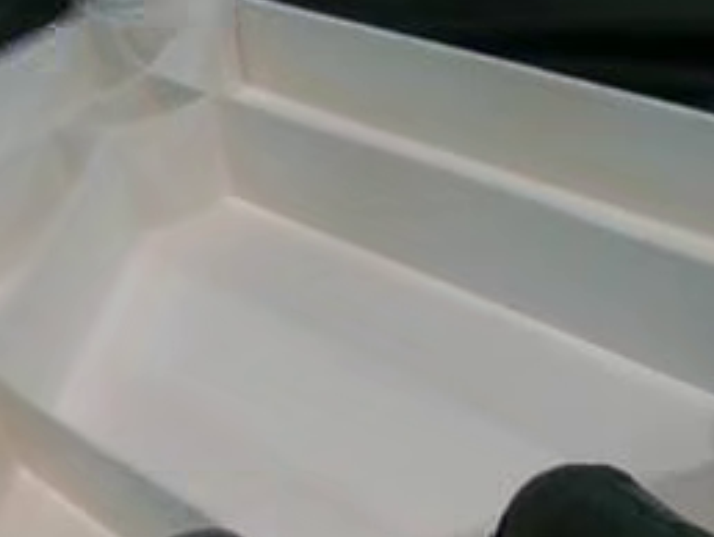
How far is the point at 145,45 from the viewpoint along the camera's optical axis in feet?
1.003

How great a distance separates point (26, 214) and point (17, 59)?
4.6cm

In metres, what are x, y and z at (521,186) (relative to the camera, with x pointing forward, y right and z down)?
(0.249, 0.035, -0.017)

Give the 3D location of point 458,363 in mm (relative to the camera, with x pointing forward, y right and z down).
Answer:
(234, 21, 20)

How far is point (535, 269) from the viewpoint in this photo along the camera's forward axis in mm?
242

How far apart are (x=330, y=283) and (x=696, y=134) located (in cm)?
8.3

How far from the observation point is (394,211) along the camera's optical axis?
0.262 metres

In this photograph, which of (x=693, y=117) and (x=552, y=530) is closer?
(x=552, y=530)

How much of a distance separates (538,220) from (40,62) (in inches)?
5.48

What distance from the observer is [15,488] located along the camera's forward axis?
0.707ft

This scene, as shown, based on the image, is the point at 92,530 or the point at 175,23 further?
the point at 175,23

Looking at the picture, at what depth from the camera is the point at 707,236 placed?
0.817ft

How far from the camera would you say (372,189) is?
0.266m

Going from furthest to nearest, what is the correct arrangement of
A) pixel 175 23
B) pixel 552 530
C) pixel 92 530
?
pixel 175 23 > pixel 92 530 > pixel 552 530

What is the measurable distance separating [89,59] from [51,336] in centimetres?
9.4

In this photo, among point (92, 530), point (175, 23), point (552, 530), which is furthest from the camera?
point (175, 23)

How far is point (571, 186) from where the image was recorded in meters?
0.265

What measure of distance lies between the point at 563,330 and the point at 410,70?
0.082 metres

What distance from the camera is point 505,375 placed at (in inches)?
9.06

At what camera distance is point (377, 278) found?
258 mm

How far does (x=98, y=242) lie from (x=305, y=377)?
0.066 meters

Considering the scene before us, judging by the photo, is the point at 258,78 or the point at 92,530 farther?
the point at 258,78

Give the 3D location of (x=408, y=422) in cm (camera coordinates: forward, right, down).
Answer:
(22.2, 1.0, 3.1)
